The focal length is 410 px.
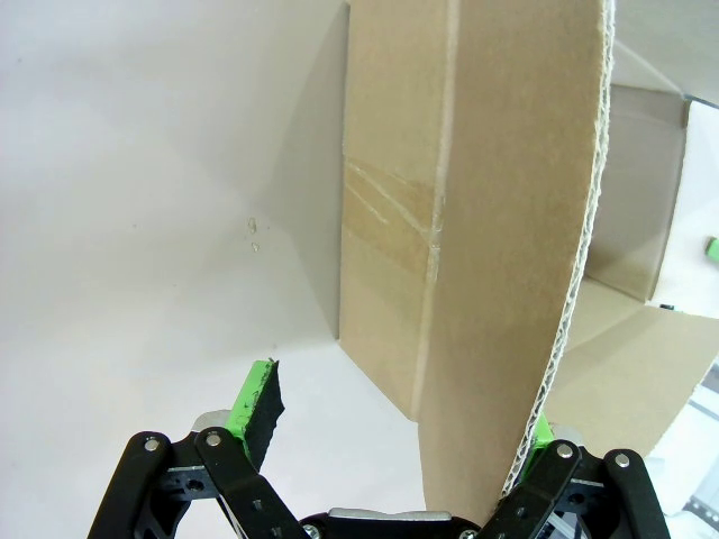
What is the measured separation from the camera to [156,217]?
8.51 inches

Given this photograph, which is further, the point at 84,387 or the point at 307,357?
the point at 307,357

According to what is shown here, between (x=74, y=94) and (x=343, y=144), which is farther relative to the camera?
(x=343, y=144)

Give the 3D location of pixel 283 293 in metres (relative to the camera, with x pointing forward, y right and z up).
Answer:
(0.275, -0.052, -0.012)

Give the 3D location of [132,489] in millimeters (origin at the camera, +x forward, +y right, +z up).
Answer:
(72, -51, -48)

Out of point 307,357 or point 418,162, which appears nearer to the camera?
point 418,162

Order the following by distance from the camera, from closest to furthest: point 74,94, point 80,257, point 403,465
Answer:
point 74,94
point 80,257
point 403,465

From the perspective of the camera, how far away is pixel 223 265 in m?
0.247

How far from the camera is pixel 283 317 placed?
0.282 metres

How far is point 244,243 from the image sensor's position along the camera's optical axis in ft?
0.818

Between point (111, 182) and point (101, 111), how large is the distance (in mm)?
41

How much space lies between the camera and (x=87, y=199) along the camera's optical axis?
19.1cm

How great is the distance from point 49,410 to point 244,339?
0.503 feet

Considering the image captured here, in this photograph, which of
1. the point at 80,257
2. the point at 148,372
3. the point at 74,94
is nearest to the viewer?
the point at 74,94

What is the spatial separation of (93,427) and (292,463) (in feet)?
0.575

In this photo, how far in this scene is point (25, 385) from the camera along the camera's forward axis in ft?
0.646

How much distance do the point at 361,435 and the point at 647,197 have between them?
0.392 metres

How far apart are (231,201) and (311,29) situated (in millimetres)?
119

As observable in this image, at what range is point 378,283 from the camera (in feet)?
0.772

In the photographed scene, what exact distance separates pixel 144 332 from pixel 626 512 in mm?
259

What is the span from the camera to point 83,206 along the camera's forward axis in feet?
0.627

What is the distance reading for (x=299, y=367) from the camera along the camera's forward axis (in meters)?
0.303

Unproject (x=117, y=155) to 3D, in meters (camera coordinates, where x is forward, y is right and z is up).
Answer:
(0.192, -0.134, 0.067)
